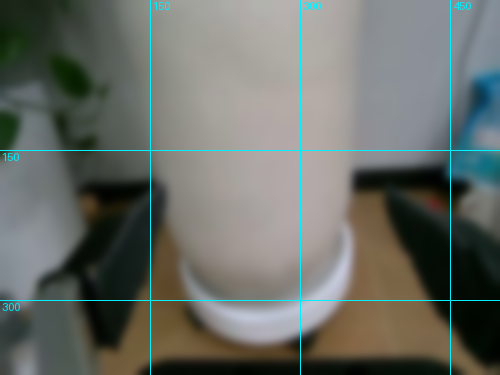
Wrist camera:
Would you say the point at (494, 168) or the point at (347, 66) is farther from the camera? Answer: the point at (494, 168)
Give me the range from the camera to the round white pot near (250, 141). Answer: 32.6 centimetres
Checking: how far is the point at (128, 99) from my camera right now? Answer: 93.8 centimetres
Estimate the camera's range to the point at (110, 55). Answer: 88.3 centimetres
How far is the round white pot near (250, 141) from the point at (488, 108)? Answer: 72.5 centimetres
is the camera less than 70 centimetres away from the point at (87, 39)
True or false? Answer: false
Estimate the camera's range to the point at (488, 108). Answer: 66.0 centimetres
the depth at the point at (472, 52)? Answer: 69.8 centimetres
